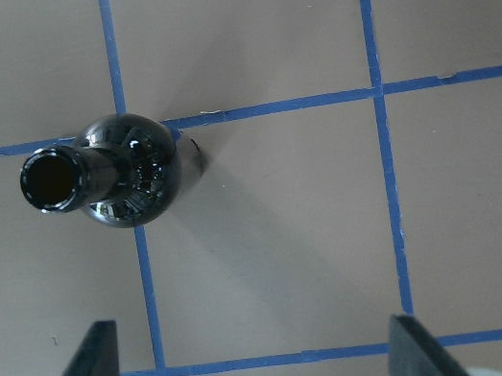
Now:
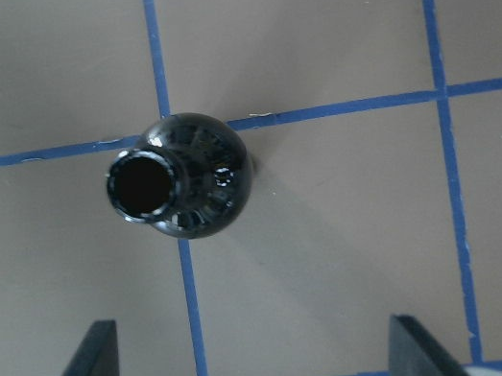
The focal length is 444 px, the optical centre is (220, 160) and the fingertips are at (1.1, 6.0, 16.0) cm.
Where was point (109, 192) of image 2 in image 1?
[22, 186]
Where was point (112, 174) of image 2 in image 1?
[25, 170]
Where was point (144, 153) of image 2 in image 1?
[51, 153]
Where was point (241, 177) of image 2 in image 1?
[169, 172]
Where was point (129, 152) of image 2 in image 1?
[41, 151]
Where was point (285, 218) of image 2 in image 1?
[234, 208]
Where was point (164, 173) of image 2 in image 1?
[73, 170]
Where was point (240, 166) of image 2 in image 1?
[169, 161]
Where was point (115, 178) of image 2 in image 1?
[27, 174]
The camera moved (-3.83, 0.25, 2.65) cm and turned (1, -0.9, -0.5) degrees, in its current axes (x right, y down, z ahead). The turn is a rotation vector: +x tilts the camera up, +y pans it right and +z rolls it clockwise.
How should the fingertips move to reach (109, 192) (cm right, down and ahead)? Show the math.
Match in image 1: (22, 186)
Lens distortion: small
With the camera's turn undone = (22, 186) rotated by (-1, 0.9, 0.5) degrees = (30, 192)
Shift in x = 30 - 109 = -79 px
Pixels from centre = 30 - 220 = -190 px
Depth = (focal length * move right - pixels from centre * move ahead) / shift = (444 * (-3.83) - (-190) * 2.65) / (-79) = (-1700.52 - (-503.5)) / (-79) = -1197.02 / (-79) = 15.2 cm
Right of the camera = (x - centre x) * depth / focal length = (109 - 220) * 15.2 / 444 = -3.8 cm
Down from the camera = (y - centre y) * depth / focal length = (192 - 160) * 15.2 / 444 = 1.1 cm
Offset = (right, down, depth) - fingertips = (-3.8, 1.1, 15.2) - (1.1, 6.0, 16.0) = (-4.9, -4.9, -0.8) cm
Between the fingers? no
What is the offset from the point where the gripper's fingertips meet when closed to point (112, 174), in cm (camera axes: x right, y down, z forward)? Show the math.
Match in image 1: (25, 170)
Lens distortion: small
With the camera's turn undone = (25, 170) rotated by (-1, 0.9, 0.5) degrees = (33, 176)
Shift in x = 33 - 112 = -79 px
Pixels from centre = 33 - 220 = -187 px
Depth = (focal length * move right - pixels from centre * move ahead) / shift = (444 * (-3.83) - (-187) * 2.65) / (-79) = (-1700.52 - (-495.55)) / (-79) = -1204.97 / (-79) = 15.3 cm
Right of the camera = (x - centre x) * depth / focal length = (112 - 220) * 15.3 / 444 = -3.7 cm
Down from the camera = (y - centre y) * depth / focal length = (174 - 160) * 15.3 / 444 = 0.5 cm
Offset = (right, down, depth) - fingertips = (-3.7, 0.5, 15.3) - (1.1, 6.0, 16.0) = (-4.8, -5.5, -0.7) cm
Between the fingers? no
